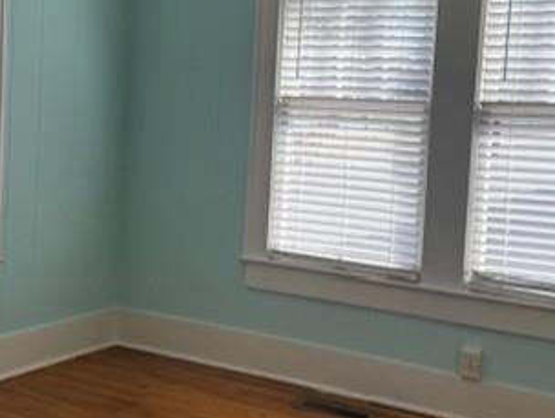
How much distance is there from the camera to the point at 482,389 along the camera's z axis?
12.5ft

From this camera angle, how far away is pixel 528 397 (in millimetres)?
3706

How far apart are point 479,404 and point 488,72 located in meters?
1.40

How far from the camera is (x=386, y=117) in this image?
154 inches

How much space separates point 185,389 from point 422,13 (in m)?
1.98

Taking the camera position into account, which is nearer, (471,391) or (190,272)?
(471,391)

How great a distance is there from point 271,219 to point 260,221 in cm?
6

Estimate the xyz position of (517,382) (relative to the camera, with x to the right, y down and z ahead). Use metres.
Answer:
(0.99, 0.71, 3.73)

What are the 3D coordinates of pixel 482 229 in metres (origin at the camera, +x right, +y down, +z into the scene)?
(0.86, 0.08, 3.76)

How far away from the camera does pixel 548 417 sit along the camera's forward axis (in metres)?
3.67

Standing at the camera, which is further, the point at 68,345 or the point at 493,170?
the point at 68,345

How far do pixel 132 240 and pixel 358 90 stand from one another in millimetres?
1517

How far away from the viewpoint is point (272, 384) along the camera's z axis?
166 inches

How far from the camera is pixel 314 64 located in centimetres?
408

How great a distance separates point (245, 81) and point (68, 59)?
34.1 inches

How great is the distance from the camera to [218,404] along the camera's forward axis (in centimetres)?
388

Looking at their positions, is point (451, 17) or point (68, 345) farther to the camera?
point (68, 345)

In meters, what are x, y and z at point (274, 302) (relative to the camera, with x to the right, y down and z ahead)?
(-0.01, 0.44, 4.28)

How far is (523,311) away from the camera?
12.1ft

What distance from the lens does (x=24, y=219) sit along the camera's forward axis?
162 inches

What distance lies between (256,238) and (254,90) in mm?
712
